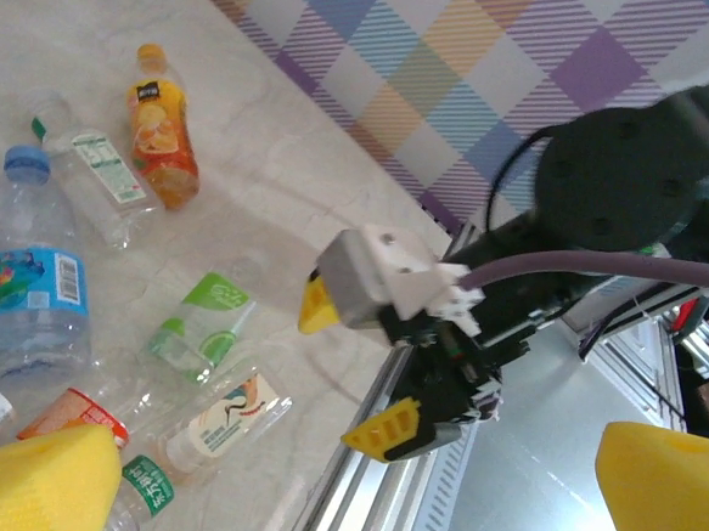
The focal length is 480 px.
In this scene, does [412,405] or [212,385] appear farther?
[212,385]

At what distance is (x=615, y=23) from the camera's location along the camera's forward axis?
0.620m

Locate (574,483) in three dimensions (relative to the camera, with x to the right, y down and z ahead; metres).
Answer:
(0.297, 0.294, 0.638)

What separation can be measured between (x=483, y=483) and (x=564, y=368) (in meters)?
0.312

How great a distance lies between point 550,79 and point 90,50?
60.3 centimetres

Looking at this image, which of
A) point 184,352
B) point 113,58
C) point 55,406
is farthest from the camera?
point 113,58

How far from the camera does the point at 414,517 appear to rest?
47.1 centimetres

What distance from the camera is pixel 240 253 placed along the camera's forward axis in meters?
0.519

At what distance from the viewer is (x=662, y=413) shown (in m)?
0.890

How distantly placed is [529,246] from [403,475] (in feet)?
1.104

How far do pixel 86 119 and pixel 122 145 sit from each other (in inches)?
1.67

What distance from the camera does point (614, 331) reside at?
807mm

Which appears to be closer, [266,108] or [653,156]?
[653,156]

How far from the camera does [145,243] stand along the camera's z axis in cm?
45.9

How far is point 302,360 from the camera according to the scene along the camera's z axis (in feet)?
1.618

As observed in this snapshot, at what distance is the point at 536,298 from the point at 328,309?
4.94 inches

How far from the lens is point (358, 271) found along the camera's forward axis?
0.208 metres

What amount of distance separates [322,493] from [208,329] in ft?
0.605

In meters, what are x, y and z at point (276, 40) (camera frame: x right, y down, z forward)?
(-0.134, -0.387, 0.820)

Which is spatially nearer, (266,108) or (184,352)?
(184,352)

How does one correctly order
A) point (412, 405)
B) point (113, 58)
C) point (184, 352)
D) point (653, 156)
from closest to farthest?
point (653, 156), point (412, 405), point (184, 352), point (113, 58)

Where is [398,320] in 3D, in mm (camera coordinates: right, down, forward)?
(19, 23, 202)

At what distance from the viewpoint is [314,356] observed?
0.504 metres
